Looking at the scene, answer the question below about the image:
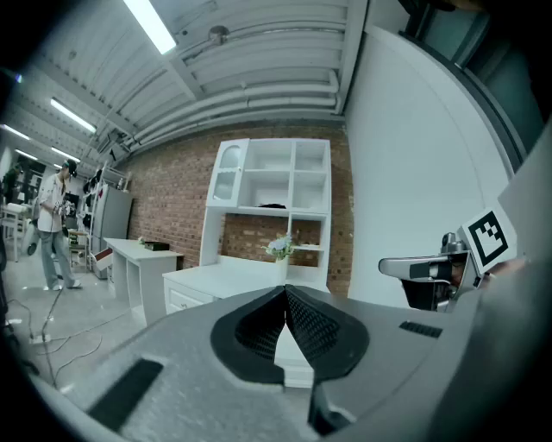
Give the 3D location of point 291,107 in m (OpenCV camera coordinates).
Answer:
(0.153, -1.293, 1.199)

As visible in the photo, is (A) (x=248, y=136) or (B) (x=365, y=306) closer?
(B) (x=365, y=306)

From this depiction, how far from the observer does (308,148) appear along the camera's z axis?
104.2 cm

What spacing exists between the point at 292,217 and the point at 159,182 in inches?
78.95

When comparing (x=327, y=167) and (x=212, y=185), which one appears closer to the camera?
(x=327, y=167)

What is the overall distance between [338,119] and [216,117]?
1.541 m

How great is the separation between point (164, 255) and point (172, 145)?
173.8cm

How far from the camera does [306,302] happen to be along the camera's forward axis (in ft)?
0.258

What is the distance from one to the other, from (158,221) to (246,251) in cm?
138.1

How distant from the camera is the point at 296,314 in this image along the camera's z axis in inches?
3.39

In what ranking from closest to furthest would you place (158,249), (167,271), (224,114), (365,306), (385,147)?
(365,306) < (385,147) < (167,271) < (158,249) < (224,114)

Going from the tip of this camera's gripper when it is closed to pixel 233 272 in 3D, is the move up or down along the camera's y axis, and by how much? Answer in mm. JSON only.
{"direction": "down", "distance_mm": 333}

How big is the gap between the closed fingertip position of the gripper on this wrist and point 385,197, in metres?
0.872

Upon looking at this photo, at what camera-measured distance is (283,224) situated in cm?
119.1

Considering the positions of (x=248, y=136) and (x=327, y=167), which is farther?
(x=248, y=136)

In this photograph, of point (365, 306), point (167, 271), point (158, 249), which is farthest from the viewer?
point (158, 249)

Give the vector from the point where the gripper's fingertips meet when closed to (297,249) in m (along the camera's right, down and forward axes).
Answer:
(0.158, 0.201, 1.027)

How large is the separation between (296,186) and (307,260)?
0.674 meters

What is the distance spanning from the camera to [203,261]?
95.5 centimetres

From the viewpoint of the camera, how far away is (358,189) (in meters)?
1.056

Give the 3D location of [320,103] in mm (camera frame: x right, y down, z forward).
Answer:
(454, -1281, 1089)

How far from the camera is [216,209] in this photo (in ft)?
3.503

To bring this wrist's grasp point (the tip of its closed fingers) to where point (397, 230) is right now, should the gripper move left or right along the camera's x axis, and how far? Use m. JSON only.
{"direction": "right", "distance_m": 0.620}

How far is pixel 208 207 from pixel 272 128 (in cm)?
118.6

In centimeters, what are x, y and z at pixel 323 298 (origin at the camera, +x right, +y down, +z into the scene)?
(3.2, 5.6, 8.4)

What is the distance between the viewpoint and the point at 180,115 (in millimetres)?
1184

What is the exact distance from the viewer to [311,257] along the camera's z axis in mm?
1110
